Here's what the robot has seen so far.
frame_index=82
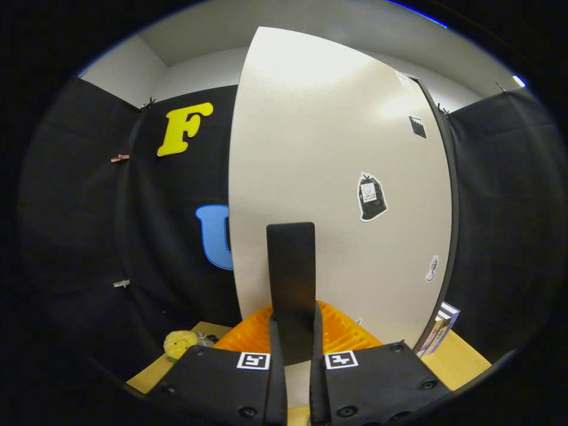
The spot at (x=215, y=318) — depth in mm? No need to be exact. 666 mm
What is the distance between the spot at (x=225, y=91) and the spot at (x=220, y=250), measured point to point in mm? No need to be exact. 793 mm
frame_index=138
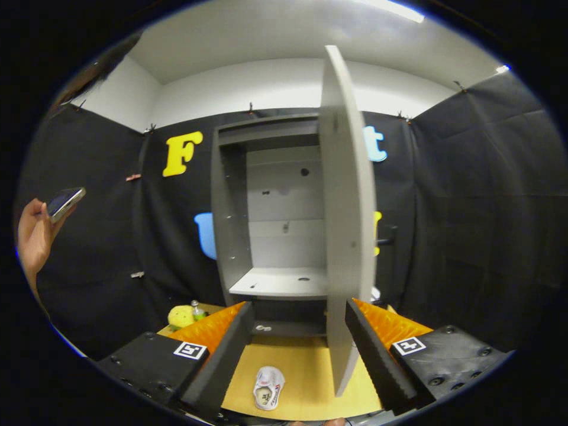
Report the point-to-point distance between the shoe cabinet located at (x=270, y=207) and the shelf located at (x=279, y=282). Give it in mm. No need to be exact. 356 mm
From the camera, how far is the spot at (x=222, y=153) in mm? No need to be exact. 577 mm
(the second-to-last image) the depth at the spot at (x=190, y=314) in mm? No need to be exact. 660 mm
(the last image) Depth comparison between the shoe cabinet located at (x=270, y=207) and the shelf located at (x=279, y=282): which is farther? The shoe cabinet
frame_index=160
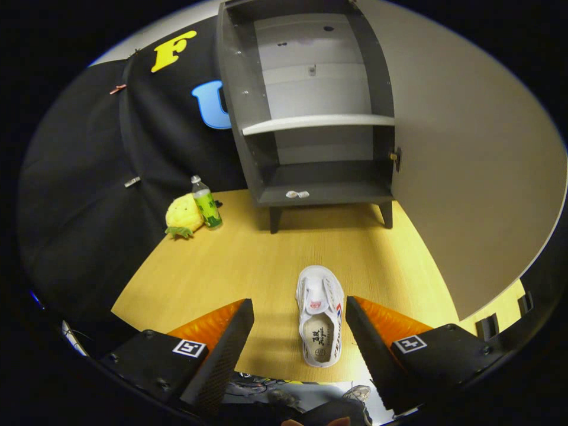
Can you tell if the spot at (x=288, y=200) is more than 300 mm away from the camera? Yes
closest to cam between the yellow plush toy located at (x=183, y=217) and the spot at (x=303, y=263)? The spot at (x=303, y=263)
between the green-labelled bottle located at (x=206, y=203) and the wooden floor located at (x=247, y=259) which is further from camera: The green-labelled bottle
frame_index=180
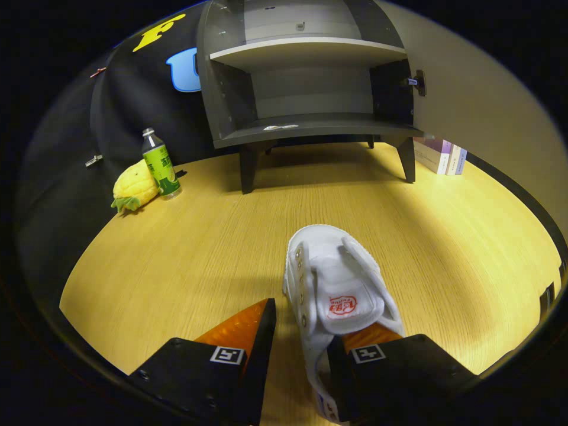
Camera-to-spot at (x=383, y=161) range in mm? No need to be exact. 431 mm
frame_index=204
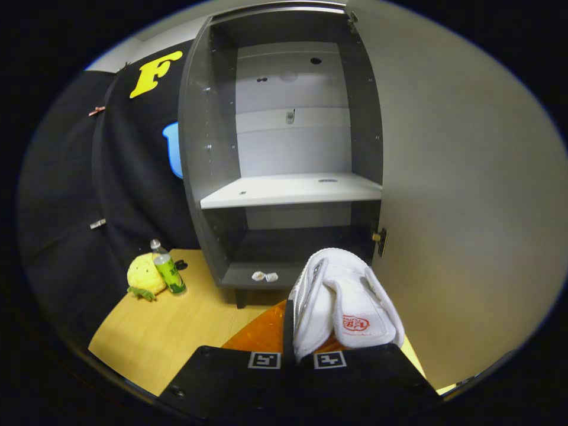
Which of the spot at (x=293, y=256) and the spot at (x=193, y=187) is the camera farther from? The spot at (x=293, y=256)
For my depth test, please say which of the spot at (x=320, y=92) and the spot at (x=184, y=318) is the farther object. The spot at (x=320, y=92)
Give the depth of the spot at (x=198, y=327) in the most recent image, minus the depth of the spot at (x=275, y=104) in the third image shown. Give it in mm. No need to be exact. -225 mm
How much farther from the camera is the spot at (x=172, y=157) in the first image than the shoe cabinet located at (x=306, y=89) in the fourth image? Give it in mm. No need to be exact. 217 mm
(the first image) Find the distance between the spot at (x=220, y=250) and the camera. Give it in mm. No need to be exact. 632 mm
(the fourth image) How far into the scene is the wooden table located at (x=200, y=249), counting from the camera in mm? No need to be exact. 257 mm
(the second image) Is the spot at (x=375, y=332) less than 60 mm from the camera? No
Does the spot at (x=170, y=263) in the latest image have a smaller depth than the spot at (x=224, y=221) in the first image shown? Yes
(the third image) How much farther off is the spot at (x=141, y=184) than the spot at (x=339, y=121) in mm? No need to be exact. 365 mm
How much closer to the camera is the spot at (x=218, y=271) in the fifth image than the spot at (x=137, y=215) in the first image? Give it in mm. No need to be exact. 281 mm
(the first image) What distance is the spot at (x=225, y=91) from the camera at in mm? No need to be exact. 669 mm
